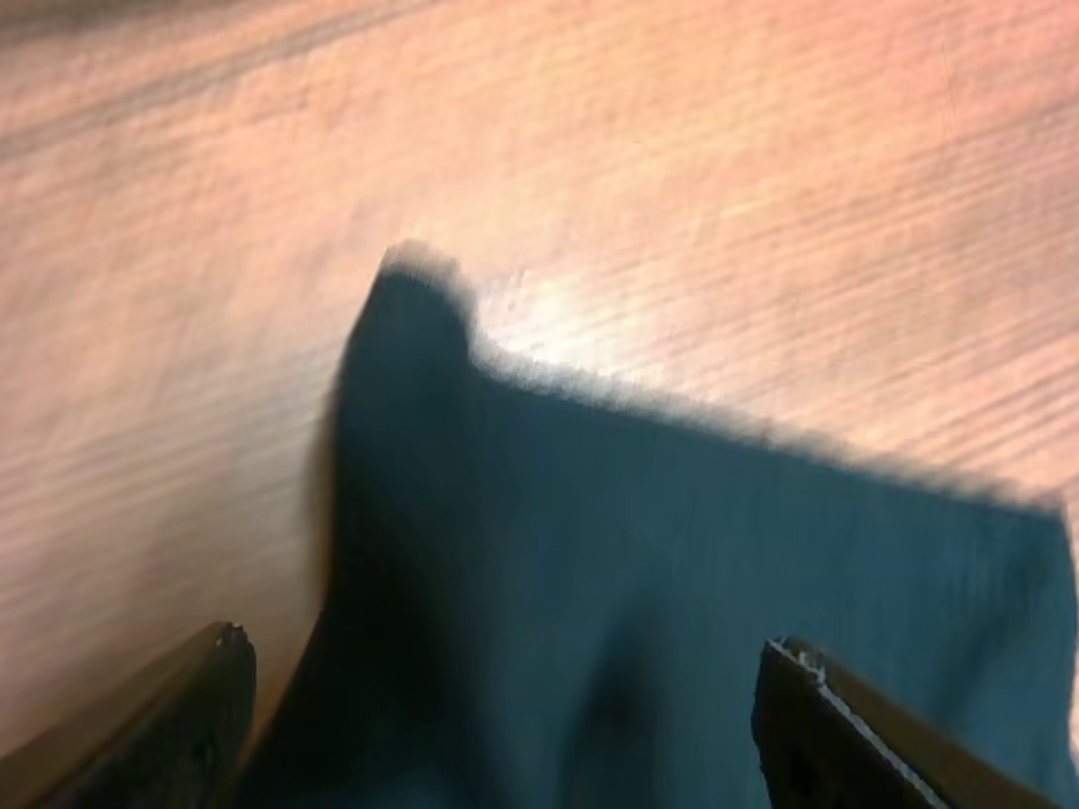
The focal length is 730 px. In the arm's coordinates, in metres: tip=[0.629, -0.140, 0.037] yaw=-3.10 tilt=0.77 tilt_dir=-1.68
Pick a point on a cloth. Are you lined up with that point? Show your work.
Cloth: pixel (585, 547)
Going straight down, the gripper lands at: (474, 655)
Offset right in the picture ≈ 0.021 m
Offset up in the picture ≈ 0.020 m
Picture right, in the arm's axes = (cos(yaw), sin(yaw)) = (cos(-3.10), sin(-3.10)) = (-0.999, -0.042)
Picture up, in the arm's axes = (-sin(yaw), cos(yaw)) = (0.042, -0.999)
Move = offset right × picture right + offset up × picture up = 0.021 × (-0.999, -0.042) + 0.020 × (0.042, -0.999) = (-0.020, -0.021) m
Goal = tip + move = (0.629, -0.140) + (-0.020, -0.021) = (0.609, -0.161) m
Distance to move = √((-0.020)² + (-0.021)²) = 0.029 m
Lined up (within 0.02 m)? 0.029 ≥ 0.02, so no
